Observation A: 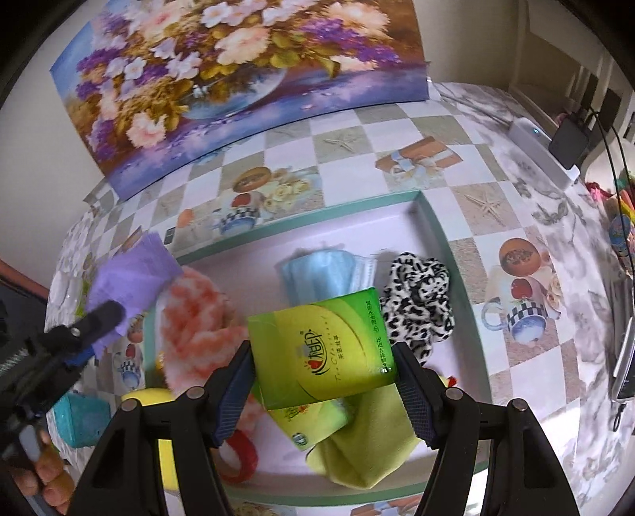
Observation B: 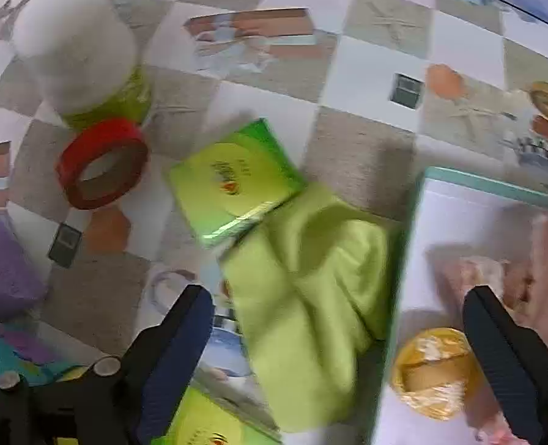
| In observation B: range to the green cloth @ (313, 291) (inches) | 6.6 |
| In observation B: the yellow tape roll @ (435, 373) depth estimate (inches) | 6.7 |
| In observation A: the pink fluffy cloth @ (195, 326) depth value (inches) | 6.0 |
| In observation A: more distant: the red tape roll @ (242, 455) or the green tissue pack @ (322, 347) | red tape roll |
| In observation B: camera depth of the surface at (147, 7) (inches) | 9.9 |
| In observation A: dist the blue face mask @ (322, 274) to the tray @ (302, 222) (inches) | 2.3 |
